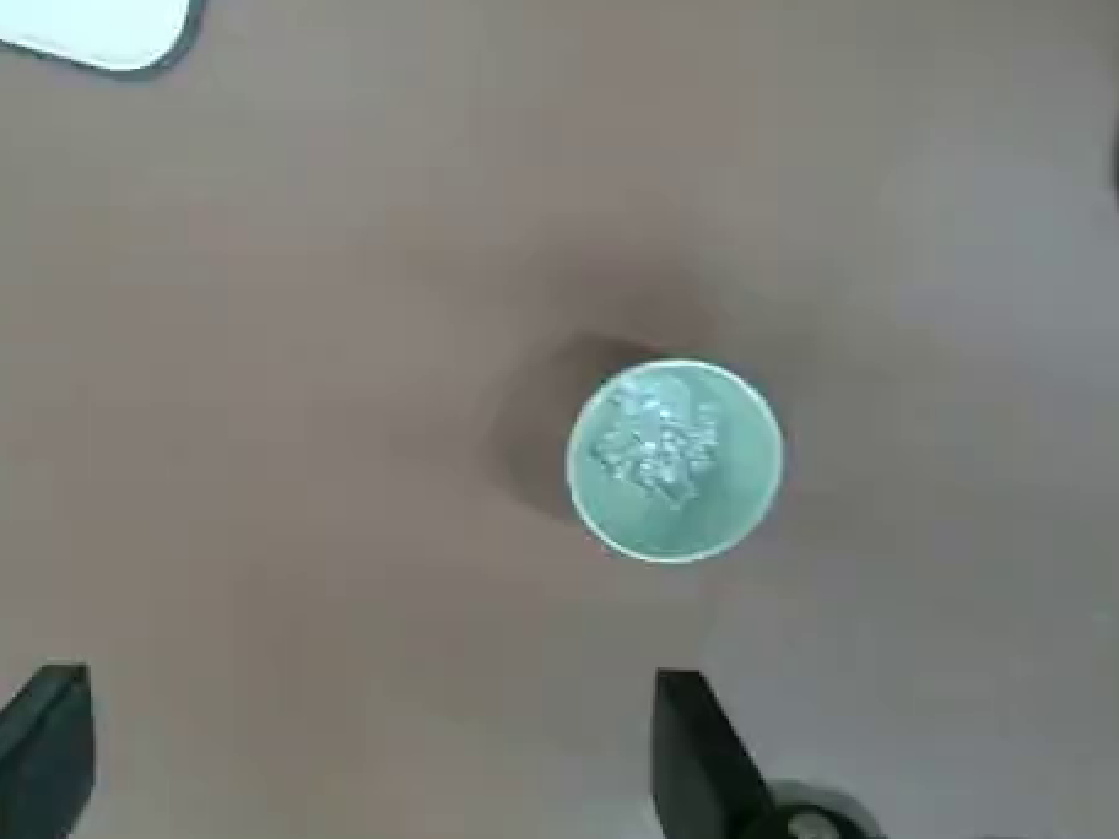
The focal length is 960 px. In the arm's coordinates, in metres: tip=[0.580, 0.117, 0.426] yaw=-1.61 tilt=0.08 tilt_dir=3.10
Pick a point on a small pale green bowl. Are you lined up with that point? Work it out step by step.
Small pale green bowl: pixel (634, 521)
Going straight down, the gripper lands at: (427, 316)
Gap right in the picture ≈ 0.124 m
Gap up in the picture ≈ -0.120 m
Picture right, in the arm's axes = (cos(yaw), sin(yaw)) = (cos(-1.61), sin(-1.61)) = (-0.039, -0.999)
Picture up, in the arm's axes = (-sin(yaw), cos(yaw)) = (0.999, -0.039)
Move = gap right * picture right + gap up * picture up = 0.124 * (-0.039, -0.999) + (-0.120) * (0.999, -0.039) = (-0.125, -0.119) m
Goal = tip + move = (0.580, 0.117) + (-0.125, -0.119) = (0.455, -0.002) m
Distance to move = sqrt((-0.125)^2 + (-0.119)^2) = 0.173 m
Lined up (within 0.02 m)? 0.173 >= 0.02, so no
